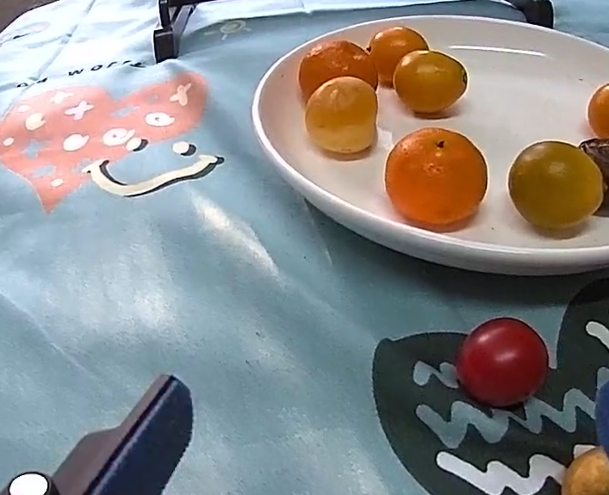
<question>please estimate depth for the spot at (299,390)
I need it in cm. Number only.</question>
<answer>18.2</answer>
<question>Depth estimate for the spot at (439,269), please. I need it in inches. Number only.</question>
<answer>8.5</answer>
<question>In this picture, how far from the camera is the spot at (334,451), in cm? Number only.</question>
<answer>16.5</answer>
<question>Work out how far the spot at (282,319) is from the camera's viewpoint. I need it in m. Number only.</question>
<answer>0.202</answer>
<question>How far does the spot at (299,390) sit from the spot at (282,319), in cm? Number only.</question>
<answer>3.1</answer>
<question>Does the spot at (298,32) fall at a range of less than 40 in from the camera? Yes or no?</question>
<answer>Yes</answer>
